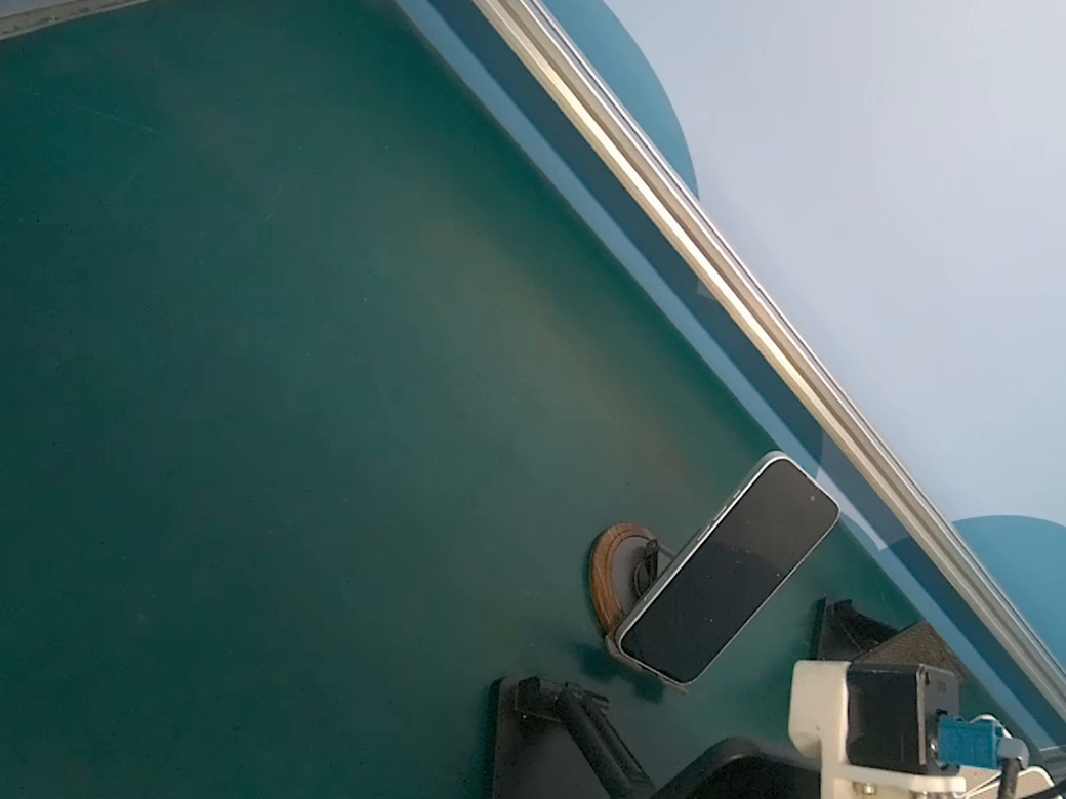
The longest measurement of the phone is around 14.4 centimeters.
The distance between the lens and the phone is 39.6 centimeters.
